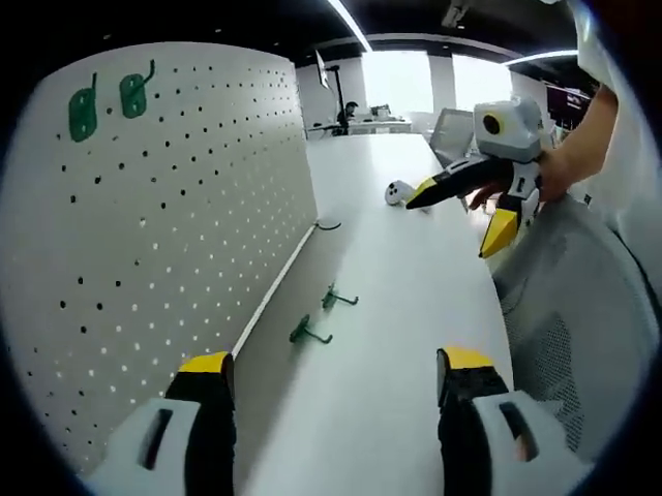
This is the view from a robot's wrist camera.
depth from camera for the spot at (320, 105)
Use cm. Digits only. 407.3
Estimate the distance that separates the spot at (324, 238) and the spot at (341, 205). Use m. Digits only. 0.154
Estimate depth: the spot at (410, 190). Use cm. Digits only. 48.9
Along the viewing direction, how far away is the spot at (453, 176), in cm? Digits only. 22.0
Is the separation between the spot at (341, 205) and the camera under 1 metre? Yes
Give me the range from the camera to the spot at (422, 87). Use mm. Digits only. 3782
